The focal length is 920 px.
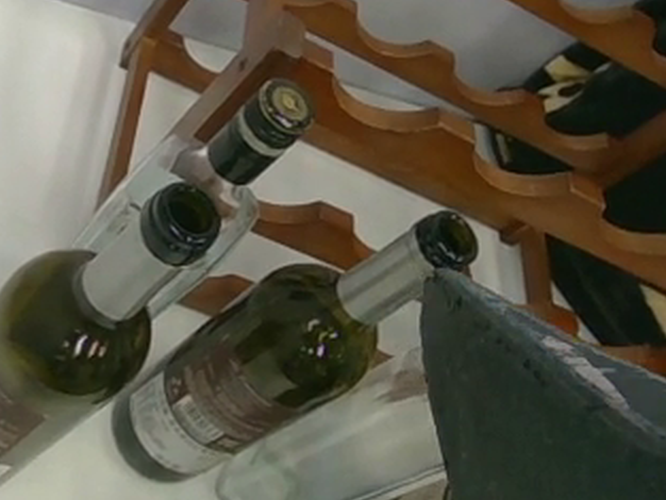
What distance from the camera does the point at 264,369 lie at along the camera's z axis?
0.483 m

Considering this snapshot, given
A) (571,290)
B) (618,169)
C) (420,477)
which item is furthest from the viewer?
(571,290)

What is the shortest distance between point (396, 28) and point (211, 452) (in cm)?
48.9

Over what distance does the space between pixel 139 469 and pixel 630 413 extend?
53.3 cm

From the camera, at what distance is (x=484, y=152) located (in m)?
0.989

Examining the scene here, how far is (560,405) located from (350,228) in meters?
0.500

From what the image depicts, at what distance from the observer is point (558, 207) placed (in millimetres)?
564

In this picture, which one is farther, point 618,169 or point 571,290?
point 571,290

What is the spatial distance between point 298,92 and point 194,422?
210mm

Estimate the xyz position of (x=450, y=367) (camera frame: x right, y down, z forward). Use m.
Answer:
(0.016, 0.017, 0.139)

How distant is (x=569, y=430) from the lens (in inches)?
4.01

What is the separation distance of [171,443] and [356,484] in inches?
4.33

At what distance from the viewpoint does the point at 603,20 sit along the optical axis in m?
0.715

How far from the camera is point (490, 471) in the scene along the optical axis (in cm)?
12.4

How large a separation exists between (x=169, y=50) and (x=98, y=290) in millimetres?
426

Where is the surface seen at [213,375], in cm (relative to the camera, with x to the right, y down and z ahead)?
(-6.6, 6.8, 50.3)

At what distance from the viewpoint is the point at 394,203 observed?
0.875 metres

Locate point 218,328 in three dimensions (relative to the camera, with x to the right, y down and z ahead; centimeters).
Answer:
(-6.4, 4.3, 50.4)

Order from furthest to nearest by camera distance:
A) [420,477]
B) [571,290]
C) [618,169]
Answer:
[571,290], [618,169], [420,477]

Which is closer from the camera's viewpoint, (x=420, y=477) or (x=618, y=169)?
(x=420, y=477)

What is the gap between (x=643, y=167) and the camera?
841mm

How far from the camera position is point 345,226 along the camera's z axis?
23.63 inches
